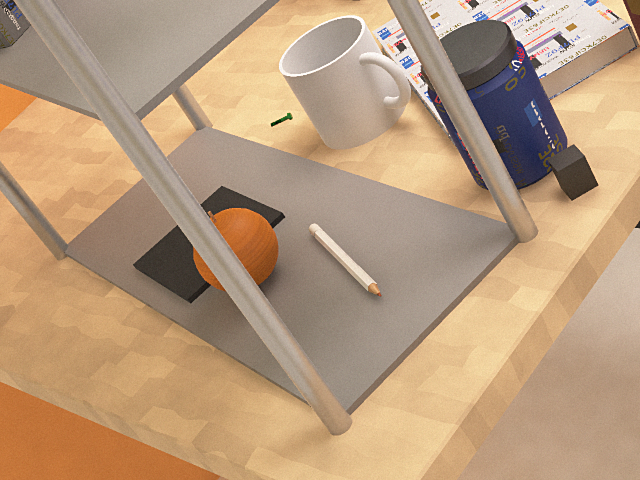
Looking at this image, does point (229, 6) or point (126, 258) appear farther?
point (126, 258)

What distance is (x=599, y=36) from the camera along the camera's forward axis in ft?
3.191

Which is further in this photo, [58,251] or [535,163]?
[58,251]

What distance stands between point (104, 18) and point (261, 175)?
311 millimetres

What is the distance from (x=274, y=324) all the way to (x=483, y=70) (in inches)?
9.42

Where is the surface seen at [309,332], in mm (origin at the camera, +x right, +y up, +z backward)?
(-8, -67, -897)

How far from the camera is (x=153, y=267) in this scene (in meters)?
1.067

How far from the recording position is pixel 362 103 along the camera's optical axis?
105.1cm

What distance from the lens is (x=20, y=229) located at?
1285 millimetres

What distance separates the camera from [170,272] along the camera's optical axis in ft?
3.434

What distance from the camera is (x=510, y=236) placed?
866 mm

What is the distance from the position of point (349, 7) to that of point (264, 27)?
0.382 feet

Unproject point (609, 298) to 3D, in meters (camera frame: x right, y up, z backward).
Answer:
(0.398, -0.080, -1.698)

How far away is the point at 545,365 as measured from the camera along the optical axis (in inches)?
65.44

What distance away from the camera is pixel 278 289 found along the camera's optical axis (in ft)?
3.142

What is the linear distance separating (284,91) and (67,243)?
0.854 feet

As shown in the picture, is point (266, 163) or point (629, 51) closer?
point (629, 51)
